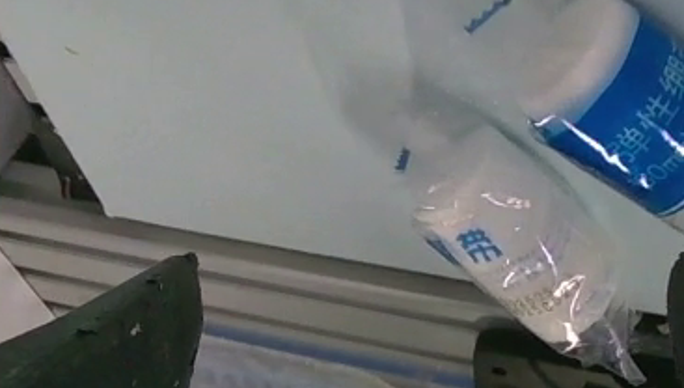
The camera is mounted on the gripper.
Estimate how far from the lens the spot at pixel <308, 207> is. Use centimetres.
27.1 centimetres
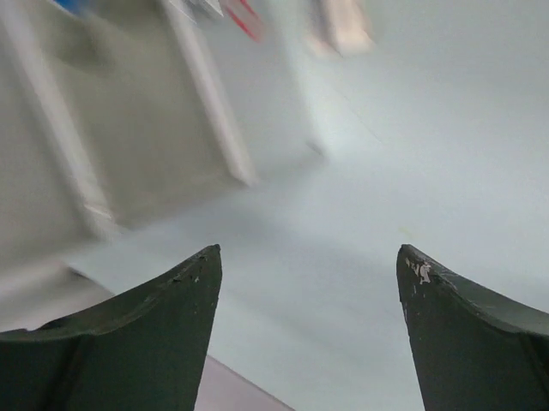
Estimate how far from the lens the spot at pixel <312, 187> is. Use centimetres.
35.0 centimetres
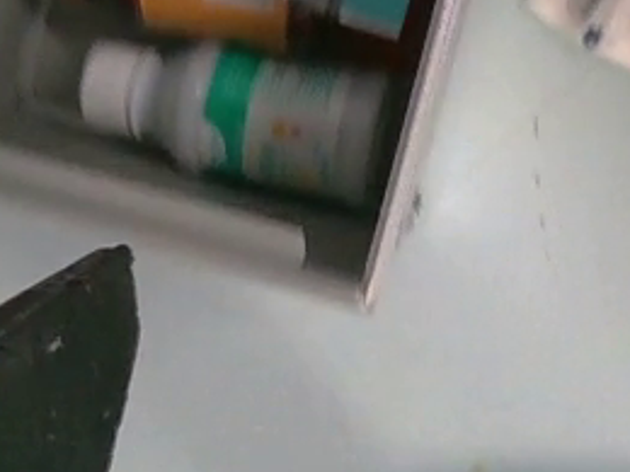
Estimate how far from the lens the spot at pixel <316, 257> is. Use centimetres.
28.3 centimetres
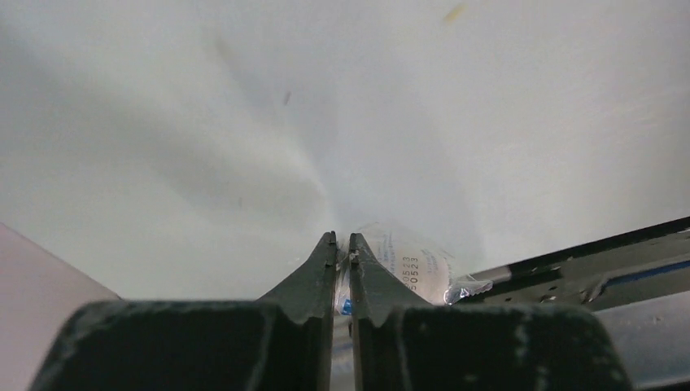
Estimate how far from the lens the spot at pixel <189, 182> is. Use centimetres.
20.0 centimetres
